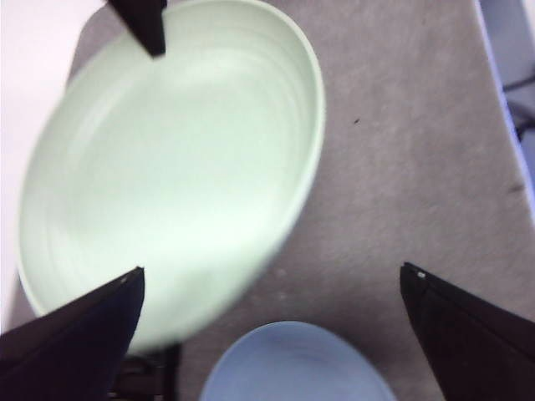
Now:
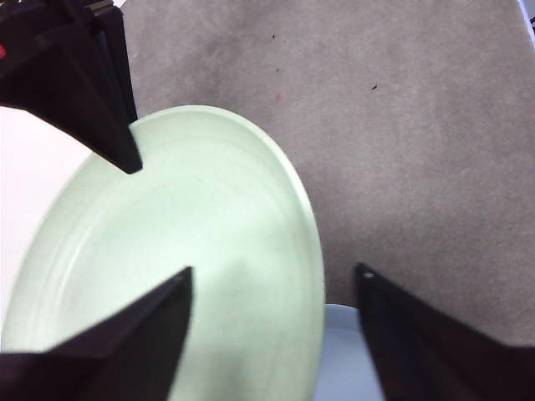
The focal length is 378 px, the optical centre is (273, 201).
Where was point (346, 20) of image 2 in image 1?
[336, 57]
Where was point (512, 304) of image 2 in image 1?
hidden
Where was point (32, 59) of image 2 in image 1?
moved
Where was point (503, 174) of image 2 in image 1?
[467, 215]
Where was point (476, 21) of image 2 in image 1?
[454, 77]
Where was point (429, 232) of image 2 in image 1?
[394, 261]
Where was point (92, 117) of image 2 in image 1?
moved
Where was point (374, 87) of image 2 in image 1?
[356, 121]
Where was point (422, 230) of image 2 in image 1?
[387, 258]
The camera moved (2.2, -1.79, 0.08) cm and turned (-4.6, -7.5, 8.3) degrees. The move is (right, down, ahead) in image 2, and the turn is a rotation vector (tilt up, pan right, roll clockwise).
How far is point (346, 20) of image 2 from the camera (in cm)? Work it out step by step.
Same point in image 1: (336, 57)
Lens distortion: small
With the camera's turn undone = (336, 57) rotated by (4.6, 7.5, -8.3) degrees = (366, 5)
Shift in x = 366 - 346 = 20 px
Pixels from centre = 366 - 273 = 93 px
Depth = (focal length * move right - pixels from centre * move ahead) / shift = (378 * 2.2 - 93 * 0.08) / 20 = (831.6 - 7.44) / 20 = 824.16 / 20 = 41.2 cm
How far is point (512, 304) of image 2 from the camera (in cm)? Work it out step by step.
Same point in image 1: hidden, so can't triangulate
Depth ~ 26.3 cm
